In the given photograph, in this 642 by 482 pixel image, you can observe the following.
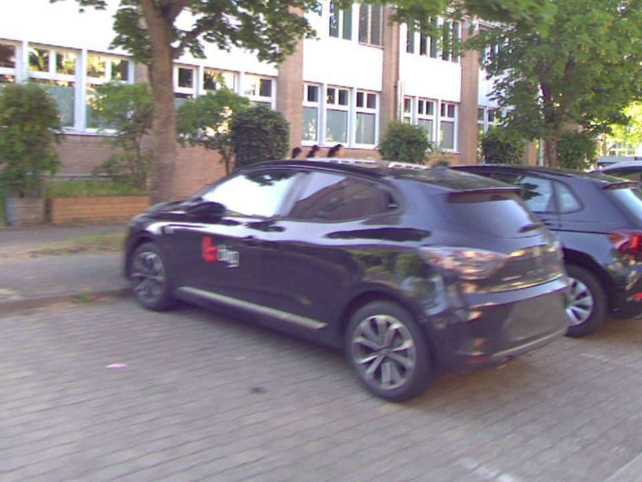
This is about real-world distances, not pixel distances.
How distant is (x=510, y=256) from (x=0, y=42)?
598 inches

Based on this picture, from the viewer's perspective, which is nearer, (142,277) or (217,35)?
(142,277)

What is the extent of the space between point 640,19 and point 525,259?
12632 mm

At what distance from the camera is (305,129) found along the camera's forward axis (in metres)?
23.4

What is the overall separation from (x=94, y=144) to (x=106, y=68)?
2.11m

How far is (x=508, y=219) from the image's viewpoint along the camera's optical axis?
4425 mm

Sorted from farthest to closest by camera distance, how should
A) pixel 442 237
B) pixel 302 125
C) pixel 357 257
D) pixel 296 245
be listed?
1. pixel 302 125
2. pixel 296 245
3. pixel 357 257
4. pixel 442 237

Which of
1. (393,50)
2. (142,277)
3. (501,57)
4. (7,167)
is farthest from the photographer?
(393,50)

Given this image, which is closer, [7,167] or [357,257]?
[357,257]

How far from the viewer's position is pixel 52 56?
1642 cm

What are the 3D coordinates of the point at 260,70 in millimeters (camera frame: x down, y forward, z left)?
(-5329, 21266, 1953)

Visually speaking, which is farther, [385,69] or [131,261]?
[385,69]

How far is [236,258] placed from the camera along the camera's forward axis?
5.22m

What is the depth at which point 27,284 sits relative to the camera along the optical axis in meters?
6.09

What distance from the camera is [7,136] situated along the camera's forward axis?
1051cm

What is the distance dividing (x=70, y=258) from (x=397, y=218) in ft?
15.5

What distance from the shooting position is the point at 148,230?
5.91 meters

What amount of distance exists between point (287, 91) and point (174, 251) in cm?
1675

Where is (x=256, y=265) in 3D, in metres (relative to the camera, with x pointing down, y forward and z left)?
(0.17, 5.02, 0.49)

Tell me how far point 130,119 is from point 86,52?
477cm

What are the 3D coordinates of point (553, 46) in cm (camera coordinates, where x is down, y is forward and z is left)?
(-486, 1761, -598)

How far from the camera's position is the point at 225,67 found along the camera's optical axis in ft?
66.5

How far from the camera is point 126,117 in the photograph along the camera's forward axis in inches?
575
